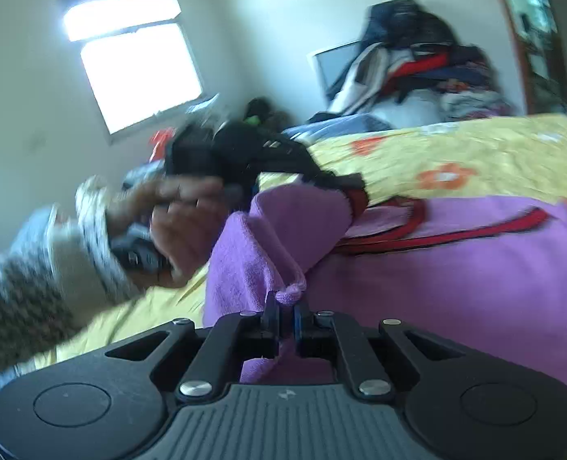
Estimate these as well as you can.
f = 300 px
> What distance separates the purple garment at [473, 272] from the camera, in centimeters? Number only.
23
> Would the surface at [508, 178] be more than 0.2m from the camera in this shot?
yes
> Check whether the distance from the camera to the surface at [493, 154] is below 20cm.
no
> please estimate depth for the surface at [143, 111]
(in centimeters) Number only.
230
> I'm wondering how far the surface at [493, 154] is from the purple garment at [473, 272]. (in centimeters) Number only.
31
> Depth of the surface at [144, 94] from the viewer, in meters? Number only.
2.29
